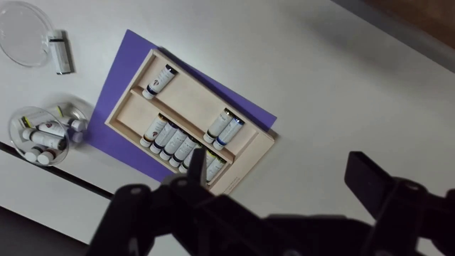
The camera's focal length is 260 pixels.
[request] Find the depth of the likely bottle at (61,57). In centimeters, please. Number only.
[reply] 49.6
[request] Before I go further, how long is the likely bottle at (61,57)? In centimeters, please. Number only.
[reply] 7.9
